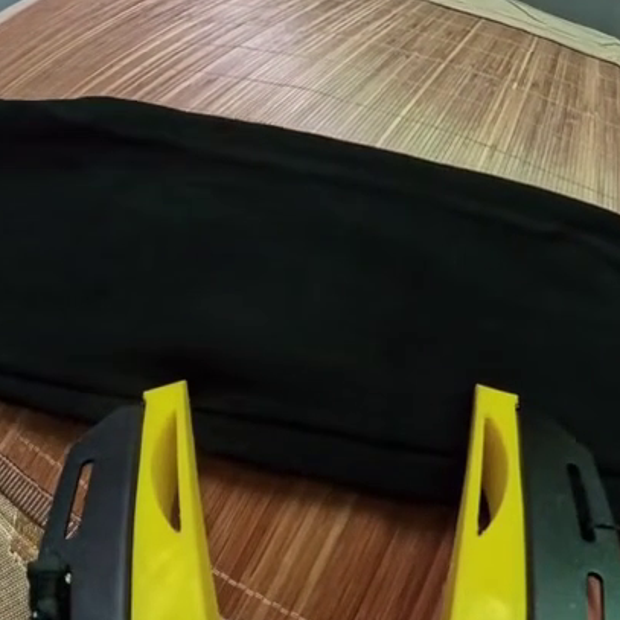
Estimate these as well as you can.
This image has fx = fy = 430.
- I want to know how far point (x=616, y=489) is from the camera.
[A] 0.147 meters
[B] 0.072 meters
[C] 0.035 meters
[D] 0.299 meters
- [A]
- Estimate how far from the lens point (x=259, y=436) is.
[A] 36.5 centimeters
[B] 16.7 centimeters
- [B]
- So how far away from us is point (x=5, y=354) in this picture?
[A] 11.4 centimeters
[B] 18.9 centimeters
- [B]
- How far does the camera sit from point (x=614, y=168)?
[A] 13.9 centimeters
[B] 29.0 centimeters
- [B]
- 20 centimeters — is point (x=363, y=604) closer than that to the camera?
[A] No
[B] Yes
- [B]
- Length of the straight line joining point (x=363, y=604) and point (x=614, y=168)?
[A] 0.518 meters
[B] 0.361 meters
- [B]
